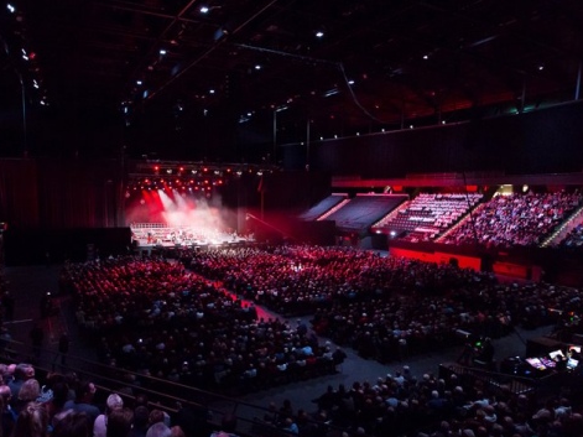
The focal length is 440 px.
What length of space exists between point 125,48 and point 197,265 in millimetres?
10129

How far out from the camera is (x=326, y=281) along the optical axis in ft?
57.1

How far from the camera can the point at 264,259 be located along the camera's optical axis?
21601 millimetres

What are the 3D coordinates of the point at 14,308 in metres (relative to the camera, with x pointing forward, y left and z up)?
(13.83, 9.59, -3.10)

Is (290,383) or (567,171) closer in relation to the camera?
(290,383)

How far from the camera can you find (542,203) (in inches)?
938

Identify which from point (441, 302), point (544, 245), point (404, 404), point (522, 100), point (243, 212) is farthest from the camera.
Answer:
point (243, 212)

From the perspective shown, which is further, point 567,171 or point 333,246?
point 333,246

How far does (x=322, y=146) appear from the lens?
37.9m

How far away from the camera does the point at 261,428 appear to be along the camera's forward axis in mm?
6005

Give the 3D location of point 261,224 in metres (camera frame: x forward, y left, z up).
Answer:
(33.06, 2.38, -0.53)

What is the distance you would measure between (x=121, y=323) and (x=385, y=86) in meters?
22.2

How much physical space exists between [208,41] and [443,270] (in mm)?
13734

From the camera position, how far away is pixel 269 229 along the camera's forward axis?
3253 cm

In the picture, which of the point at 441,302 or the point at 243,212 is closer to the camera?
the point at 441,302

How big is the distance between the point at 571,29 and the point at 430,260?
38.6ft

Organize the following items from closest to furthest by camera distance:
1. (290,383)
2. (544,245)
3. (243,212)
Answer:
1. (290,383)
2. (544,245)
3. (243,212)

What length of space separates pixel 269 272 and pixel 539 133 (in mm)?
16536

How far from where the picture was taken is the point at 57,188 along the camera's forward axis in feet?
78.9

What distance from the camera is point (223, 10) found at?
51.2 ft

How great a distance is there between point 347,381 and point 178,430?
811 cm

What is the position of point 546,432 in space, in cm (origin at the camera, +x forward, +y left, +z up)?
(665, -373, -318)

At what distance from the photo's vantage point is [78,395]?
4.82 meters
